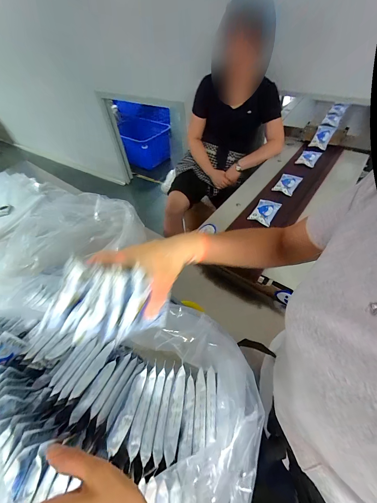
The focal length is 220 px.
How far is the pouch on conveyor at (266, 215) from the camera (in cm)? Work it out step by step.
Endpoints: (246, 219), (281, 204)
Actual size: about 14.7 cm
Apparent size = sqrt((281 - 246)^2 + (219 - 204)^2) = 38 px
Distance = focal length * actual size / apparent size = 220 * 14.7 / 38 = 85.1 cm
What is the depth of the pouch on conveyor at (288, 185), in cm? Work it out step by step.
Endpoints: (271, 189), (302, 178)
Actual size: about 14.4 cm
Apparent size = sqrt((302 - 271)^2 + (189 - 178)^2) = 33 px
Distance = focal length * actual size / apparent size = 220 * 14.4 / 33 = 96.0 cm
